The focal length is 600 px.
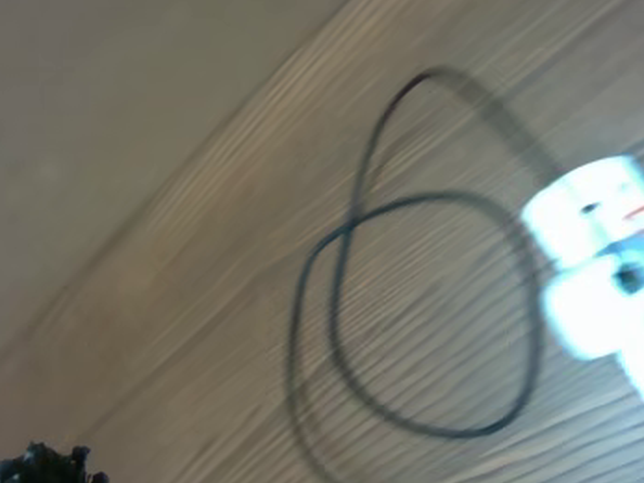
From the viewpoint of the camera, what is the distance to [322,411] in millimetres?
479

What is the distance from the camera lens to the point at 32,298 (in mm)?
733

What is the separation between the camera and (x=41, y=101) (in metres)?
0.51

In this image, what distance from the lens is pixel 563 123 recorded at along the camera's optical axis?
389 mm

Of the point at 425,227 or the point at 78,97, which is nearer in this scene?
the point at 425,227

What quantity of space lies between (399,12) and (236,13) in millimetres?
131

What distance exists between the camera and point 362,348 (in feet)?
1.52

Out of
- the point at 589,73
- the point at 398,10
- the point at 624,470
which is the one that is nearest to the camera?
the point at 624,470

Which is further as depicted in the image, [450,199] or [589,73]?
[450,199]

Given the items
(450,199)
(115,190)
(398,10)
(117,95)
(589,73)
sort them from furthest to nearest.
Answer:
(115,190), (117,95), (398,10), (450,199), (589,73)

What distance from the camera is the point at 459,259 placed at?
1.388 feet

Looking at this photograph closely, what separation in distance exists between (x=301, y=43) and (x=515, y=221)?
0.27 meters

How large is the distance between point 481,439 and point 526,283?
109 millimetres

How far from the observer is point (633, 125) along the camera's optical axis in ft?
1.18

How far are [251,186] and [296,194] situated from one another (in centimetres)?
5.5

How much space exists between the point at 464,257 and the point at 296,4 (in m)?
0.26

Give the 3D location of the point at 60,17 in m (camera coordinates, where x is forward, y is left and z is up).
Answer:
(0.449, 0.184, 0.158)

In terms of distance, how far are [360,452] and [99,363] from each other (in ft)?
1.15

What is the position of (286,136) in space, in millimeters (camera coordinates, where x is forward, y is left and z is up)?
(544, 30, 93)

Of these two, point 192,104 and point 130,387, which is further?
point 130,387

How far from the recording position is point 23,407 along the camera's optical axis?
29.78 inches

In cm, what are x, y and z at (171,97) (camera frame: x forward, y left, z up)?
(54.9, 13.0, 12.6)

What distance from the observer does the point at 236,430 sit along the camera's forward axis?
20.98 inches
